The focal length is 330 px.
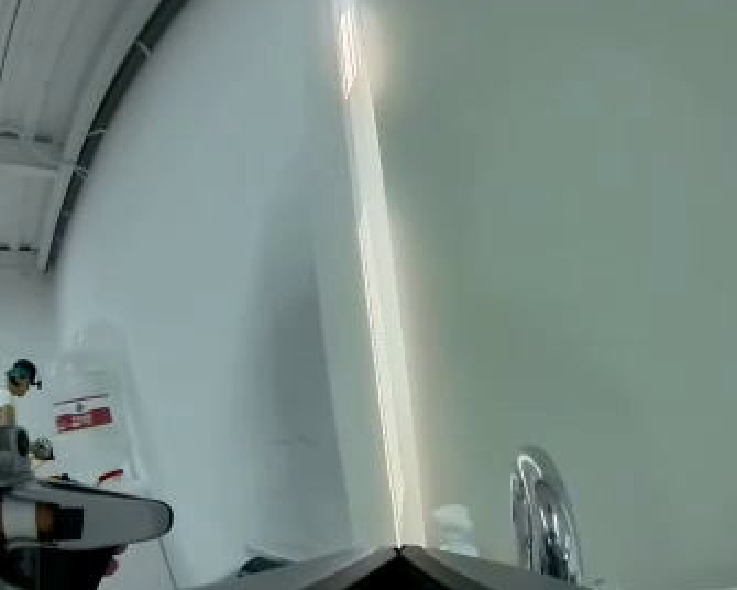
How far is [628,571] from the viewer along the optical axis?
0.262 metres

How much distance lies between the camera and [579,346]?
0.376 metres

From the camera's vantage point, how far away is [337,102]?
0.608 metres

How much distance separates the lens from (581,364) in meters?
0.370

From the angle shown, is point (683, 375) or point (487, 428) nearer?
point (683, 375)

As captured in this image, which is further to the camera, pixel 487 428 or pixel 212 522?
pixel 212 522

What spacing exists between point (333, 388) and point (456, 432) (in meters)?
0.197

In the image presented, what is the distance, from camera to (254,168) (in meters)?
0.640

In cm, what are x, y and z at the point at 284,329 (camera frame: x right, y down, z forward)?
(-13.1, 5.0, 52.1)

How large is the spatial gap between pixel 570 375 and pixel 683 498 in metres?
0.226

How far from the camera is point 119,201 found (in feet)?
3.983

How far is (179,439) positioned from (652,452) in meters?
0.955

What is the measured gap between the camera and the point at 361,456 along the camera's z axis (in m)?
0.446

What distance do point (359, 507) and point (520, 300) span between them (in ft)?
1.235

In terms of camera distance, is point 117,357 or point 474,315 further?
point 117,357

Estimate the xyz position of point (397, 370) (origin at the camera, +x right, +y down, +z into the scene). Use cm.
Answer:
(4.5, 12.1, 52.5)

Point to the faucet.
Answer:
(537, 514)

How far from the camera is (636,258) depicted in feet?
1.153
